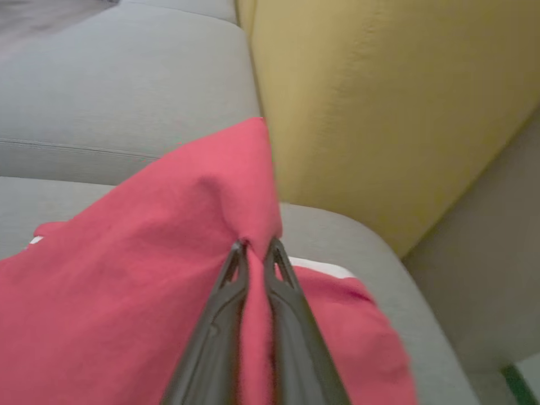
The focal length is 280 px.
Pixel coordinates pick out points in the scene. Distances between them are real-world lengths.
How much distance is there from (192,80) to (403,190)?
1.474ft

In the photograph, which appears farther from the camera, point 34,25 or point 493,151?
point 34,25

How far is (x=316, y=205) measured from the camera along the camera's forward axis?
1.465ft

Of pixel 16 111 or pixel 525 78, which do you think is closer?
pixel 525 78

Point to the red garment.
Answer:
(118,281)

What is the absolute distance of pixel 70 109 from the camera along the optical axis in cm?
41.4

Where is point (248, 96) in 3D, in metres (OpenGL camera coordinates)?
(-0.045, 0.224, -0.604)

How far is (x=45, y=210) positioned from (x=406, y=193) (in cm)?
45.0

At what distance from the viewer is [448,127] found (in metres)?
0.364

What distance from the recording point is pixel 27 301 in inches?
5.48

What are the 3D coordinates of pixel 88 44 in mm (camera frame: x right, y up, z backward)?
(-414, 363, -626)

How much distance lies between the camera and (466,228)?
475mm

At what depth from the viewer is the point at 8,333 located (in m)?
0.130

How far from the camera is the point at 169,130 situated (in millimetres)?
430

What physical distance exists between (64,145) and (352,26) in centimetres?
40.5

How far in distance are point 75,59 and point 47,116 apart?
219mm

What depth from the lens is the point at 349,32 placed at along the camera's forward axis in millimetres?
340

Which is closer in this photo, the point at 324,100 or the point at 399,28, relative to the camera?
the point at 399,28
